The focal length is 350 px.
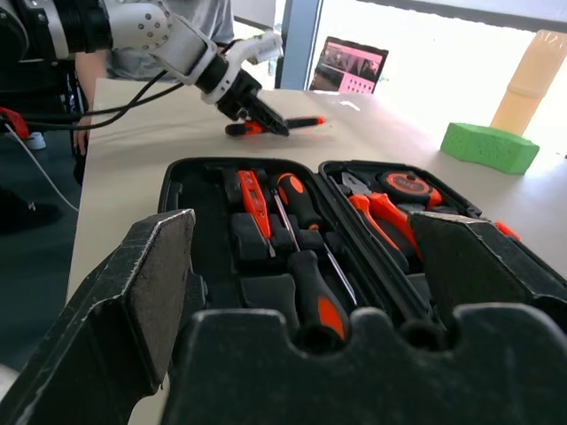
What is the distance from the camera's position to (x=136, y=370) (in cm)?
6.4

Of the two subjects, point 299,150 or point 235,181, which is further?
point 299,150

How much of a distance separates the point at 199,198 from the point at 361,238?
144 millimetres

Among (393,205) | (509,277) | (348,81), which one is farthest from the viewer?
(348,81)

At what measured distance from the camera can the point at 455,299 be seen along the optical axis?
0.250 ft

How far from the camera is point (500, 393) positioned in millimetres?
40

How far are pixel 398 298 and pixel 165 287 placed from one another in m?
0.178

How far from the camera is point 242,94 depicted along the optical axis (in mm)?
425

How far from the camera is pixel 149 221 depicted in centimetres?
7.7

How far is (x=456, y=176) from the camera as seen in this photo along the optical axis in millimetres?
479

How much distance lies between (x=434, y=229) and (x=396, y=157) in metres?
0.444

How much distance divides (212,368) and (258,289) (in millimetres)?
175

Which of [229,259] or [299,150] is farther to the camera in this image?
[299,150]

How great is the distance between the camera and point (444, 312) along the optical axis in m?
0.082

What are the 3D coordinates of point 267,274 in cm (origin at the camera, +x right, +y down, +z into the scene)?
(-0.9, 4.5, 24.7)

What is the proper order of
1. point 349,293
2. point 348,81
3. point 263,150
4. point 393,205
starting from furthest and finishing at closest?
point 348,81
point 263,150
point 393,205
point 349,293

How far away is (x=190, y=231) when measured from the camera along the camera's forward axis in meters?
0.100

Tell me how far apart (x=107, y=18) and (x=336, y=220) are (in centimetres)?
27.5

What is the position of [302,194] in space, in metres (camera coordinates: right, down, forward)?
(0.021, -0.015, 0.318)

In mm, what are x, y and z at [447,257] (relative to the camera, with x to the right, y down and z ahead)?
(39, 11, 81)

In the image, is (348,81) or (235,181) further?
(348,81)

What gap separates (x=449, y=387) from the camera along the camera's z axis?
0.133ft

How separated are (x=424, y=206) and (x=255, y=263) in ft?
0.645
